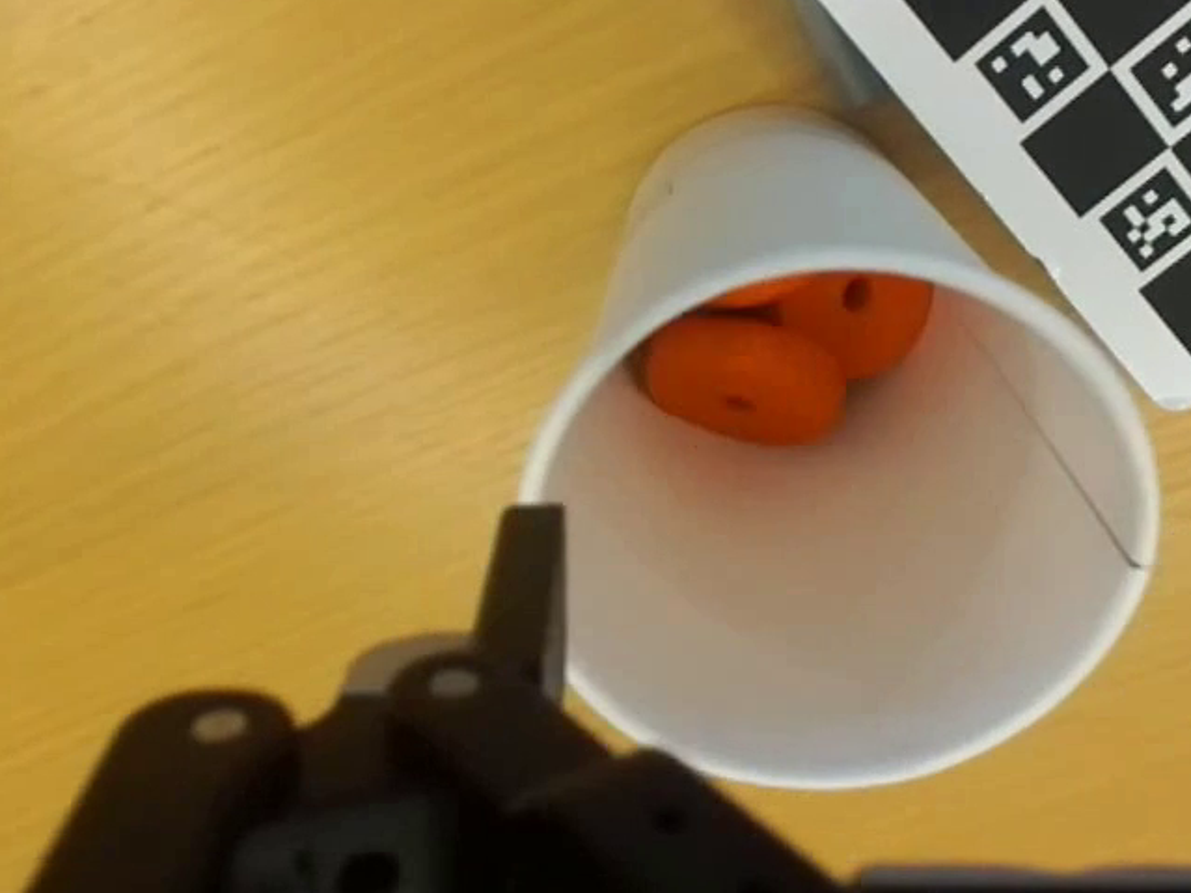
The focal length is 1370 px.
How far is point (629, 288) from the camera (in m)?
0.194
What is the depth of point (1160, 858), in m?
0.371
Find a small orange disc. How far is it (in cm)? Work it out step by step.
Position in the image: (740, 377)
Opposite edges: (725, 435), (763, 322)
Size in pixels = √((763 - 725)² + (435 - 322)²) = 119 px
Real size ≈ 2.5 cm
Distance from the camera = focal length · real size / size in pixels = 1370 · 2.5 / 119 = 28.8 cm
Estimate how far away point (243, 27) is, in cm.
26.2
